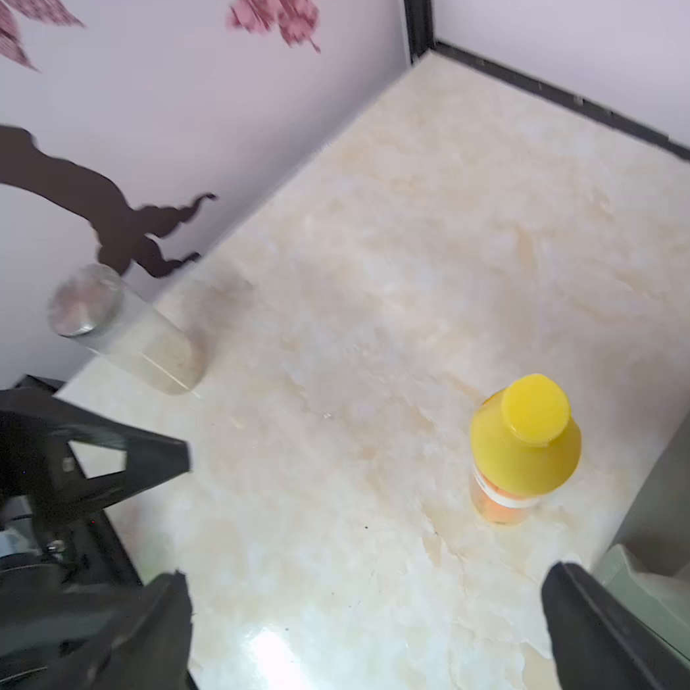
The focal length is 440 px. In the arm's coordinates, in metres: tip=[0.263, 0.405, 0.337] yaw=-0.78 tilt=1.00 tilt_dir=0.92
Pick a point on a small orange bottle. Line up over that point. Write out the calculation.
Small orange bottle: at (526, 436)
Going straight down, the gripper lands at: (449, 613)
Gap right in the image ≈ 0.049 m
Gap up in the image ≈ 0.058 m
Image right, in the arm's axes = (cos(yaw), sin(yaw)) = (cos(-0.78), sin(-0.78)) = (0.711, -0.703)
Image up, in the arm's axes = (-sin(yaw), cos(yaw)) = (0.703, 0.711)
Move = gap right × image right + gap up × image up = 0.049 × (0.711, -0.703) + 0.058 × (0.703, 0.711) = (0.076, 0.007) m
Target = tip + move = (0.263, 0.405) + (0.076, 0.007) = (0.339, 0.412) m
Distance to move = √(0.076² + 0.007²) = 0.076 m
Already lined up (within 0.02 m)? 0.076 ≥ 0.02, so no
